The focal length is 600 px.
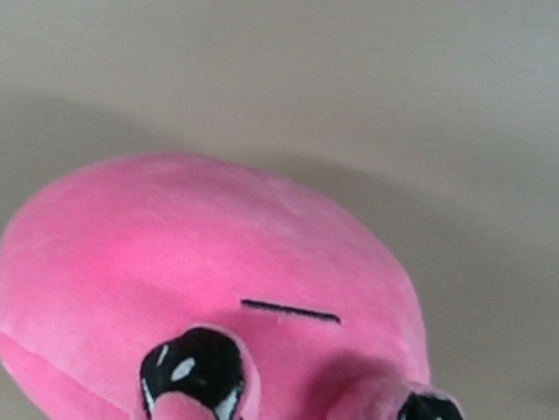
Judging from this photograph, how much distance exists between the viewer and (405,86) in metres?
0.410

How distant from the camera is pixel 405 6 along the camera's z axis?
1.297 ft

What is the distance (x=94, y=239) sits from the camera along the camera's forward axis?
0.661ft

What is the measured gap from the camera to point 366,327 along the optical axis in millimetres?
183

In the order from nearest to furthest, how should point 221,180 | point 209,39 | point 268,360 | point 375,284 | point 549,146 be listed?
point 268,360 → point 375,284 → point 221,180 → point 209,39 → point 549,146

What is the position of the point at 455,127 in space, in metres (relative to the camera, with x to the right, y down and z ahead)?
(0.120, -0.055, 0.419)

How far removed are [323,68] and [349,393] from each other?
0.913ft

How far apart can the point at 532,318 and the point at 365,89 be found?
0.720 ft

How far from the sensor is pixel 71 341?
18.3 centimetres

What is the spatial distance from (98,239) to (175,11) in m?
0.233

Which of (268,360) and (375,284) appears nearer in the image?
(268,360)

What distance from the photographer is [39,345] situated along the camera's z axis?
186 millimetres

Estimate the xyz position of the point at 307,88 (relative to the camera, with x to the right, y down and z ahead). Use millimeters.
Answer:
(18, -81, 407)

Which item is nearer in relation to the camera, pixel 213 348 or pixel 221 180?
pixel 213 348

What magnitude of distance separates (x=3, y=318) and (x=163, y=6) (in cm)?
25.7

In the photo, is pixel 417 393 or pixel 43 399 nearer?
pixel 417 393

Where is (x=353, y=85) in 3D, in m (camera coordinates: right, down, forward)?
(0.048, -0.083, 0.407)

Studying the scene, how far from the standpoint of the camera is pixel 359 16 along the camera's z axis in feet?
1.297

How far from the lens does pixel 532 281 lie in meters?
0.455

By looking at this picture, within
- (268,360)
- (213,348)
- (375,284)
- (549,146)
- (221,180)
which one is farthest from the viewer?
(549,146)

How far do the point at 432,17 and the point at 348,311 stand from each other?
0.275 metres

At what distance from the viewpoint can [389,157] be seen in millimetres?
423

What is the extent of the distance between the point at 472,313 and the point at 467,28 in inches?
8.15
